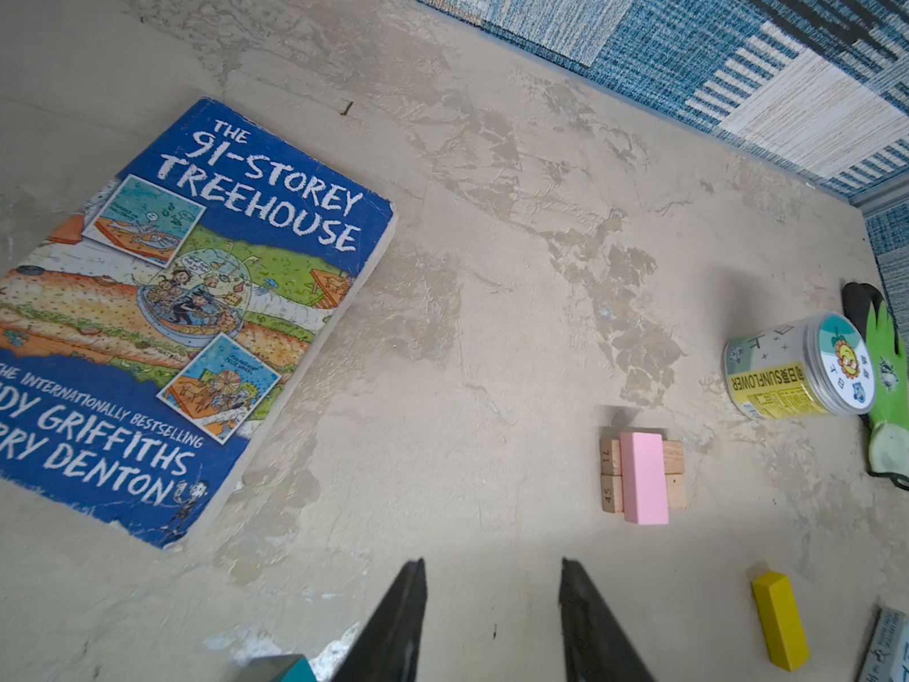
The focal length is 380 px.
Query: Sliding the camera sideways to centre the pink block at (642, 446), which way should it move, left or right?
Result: right
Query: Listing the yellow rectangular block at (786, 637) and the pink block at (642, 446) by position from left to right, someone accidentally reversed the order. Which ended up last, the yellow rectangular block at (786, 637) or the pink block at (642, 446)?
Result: the pink block
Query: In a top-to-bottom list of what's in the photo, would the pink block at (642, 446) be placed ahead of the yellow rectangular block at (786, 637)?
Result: yes
